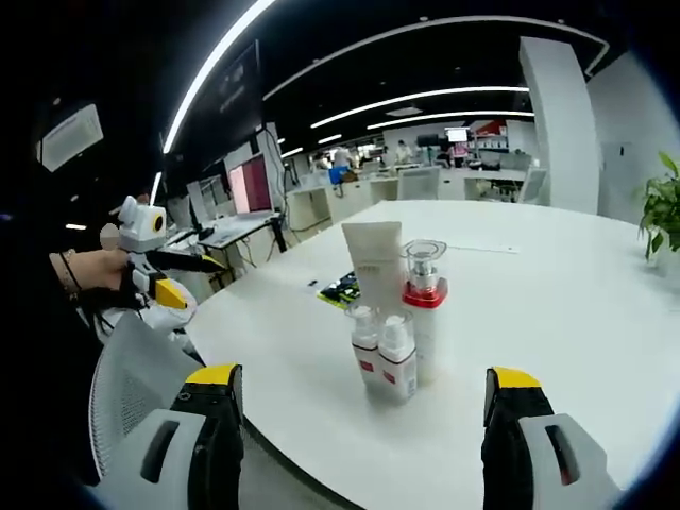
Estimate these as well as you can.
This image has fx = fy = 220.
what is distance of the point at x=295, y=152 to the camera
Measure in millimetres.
5031 mm
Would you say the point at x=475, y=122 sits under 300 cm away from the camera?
nope
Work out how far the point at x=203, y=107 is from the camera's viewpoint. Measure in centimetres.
69 cm
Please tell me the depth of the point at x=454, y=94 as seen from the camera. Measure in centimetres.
356 cm
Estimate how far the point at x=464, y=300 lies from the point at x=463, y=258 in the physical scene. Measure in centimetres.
17 cm
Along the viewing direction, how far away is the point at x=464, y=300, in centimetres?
36 cm
